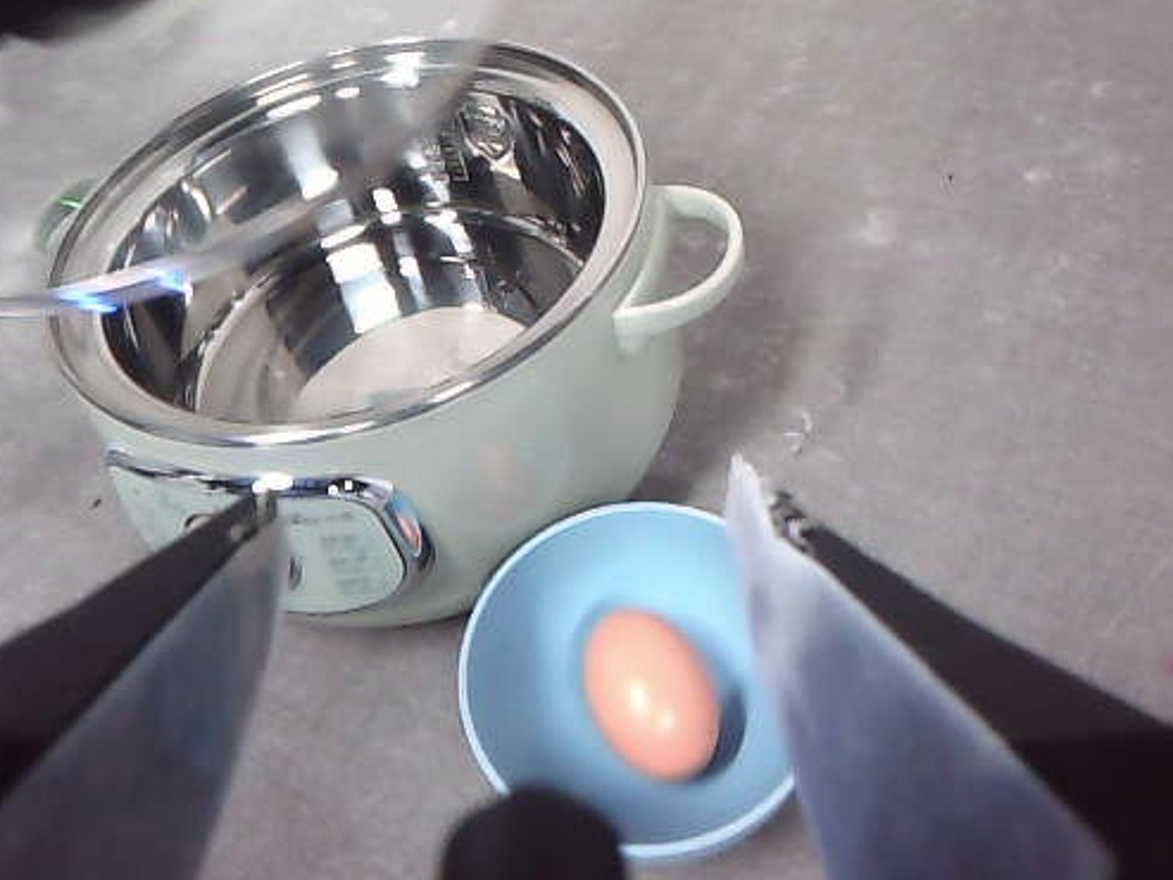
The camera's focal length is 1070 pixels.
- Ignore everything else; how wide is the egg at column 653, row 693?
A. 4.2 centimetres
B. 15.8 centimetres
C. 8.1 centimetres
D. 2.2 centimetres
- A
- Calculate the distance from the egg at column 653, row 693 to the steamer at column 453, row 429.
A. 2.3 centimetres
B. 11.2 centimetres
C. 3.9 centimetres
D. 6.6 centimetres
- B
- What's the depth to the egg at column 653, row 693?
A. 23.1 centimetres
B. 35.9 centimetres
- B
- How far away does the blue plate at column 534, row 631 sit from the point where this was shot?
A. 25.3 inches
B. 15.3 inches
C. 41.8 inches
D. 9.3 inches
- B
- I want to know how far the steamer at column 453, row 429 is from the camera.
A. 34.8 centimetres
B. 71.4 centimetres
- A
